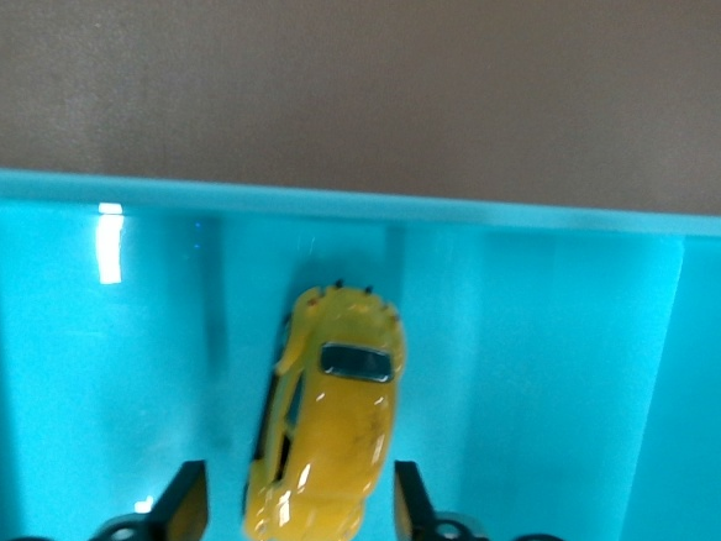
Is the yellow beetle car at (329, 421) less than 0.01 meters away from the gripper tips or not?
No
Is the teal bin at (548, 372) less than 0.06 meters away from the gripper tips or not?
No
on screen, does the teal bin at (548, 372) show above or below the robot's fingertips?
Above
